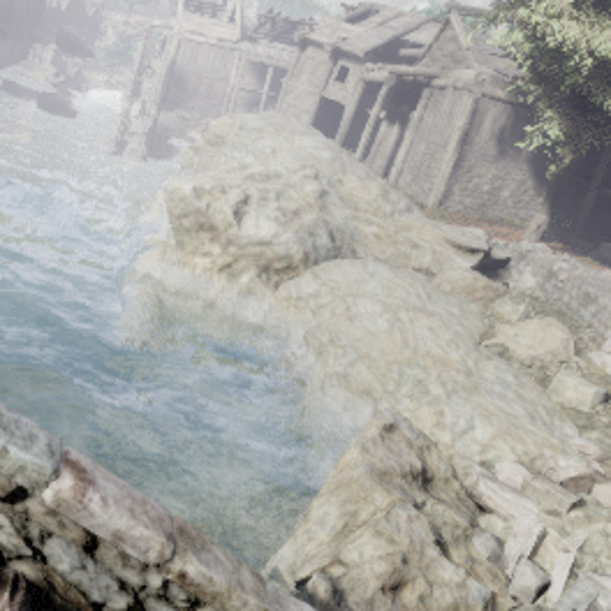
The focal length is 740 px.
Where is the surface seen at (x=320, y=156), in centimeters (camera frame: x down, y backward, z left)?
(-572, -2810, -44)

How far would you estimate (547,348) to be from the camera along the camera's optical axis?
14.3 m

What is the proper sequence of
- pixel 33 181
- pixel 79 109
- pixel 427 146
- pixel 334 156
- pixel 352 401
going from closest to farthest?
pixel 352 401 < pixel 33 181 < pixel 334 156 < pixel 427 146 < pixel 79 109

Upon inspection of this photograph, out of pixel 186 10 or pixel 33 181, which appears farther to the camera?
pixel 186 10

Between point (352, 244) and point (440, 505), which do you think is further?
point (352, 244)

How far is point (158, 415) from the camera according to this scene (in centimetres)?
1399

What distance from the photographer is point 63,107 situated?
46.0m

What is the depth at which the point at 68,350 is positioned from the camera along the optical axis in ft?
47.8

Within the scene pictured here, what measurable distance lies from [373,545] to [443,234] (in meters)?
12.5

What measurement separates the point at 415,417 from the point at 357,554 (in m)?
3.55

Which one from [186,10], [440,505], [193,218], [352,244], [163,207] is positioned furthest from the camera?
[186,10]

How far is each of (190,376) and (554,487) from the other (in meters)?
7.38

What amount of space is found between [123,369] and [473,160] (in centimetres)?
2050

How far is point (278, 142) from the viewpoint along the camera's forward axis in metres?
30.2

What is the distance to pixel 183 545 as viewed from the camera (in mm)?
3856

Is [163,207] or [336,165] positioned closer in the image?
[163,207]

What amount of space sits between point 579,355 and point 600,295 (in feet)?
9.17

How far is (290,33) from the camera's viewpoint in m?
64.3

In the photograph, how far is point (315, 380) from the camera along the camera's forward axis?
1343 centimetres

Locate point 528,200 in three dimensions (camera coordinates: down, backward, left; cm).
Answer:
(-449, -3202, -916)

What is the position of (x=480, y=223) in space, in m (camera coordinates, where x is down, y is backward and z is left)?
(-3.26, -29.49, -6.61)

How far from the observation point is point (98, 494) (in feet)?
11.7

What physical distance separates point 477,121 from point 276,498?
23539 millimetres
